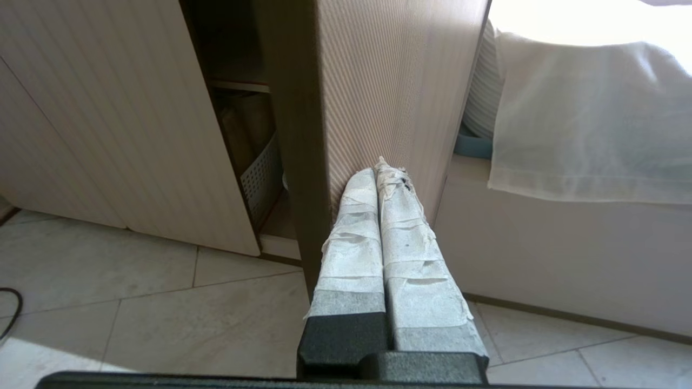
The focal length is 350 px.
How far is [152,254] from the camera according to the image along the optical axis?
1011 mm

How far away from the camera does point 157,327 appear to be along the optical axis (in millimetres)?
862

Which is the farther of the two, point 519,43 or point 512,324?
point 512,324

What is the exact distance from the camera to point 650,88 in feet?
1.647

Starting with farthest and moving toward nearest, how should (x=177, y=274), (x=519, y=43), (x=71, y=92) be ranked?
(x=177, y=274) > (x=71, y=92) > (x=519, y=43)

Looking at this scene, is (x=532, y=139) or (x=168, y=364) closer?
(x=532, y=139)

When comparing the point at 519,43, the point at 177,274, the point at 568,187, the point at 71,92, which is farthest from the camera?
the point at 177,274

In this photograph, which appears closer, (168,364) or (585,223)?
(585,223)

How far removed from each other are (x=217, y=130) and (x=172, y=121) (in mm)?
89

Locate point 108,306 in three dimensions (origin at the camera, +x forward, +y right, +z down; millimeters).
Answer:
(903, -636, 292)

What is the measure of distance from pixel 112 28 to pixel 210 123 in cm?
19.9

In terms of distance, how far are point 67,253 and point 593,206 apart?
52.73 inches

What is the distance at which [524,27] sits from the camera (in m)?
0.521

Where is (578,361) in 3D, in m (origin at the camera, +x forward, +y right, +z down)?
(0.785, 0.525, 0.379)

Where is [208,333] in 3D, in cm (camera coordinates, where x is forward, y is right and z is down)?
(85.1, -34.7, 33.9)

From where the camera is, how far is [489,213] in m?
0.655

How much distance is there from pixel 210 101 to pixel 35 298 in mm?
813

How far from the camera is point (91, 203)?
955mm

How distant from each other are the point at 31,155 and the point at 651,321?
60.28 inches

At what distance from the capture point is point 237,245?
36.69 inches

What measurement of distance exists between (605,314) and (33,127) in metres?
1.374

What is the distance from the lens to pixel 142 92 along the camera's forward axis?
612 mm

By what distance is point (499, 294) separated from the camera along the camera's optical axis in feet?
2.760
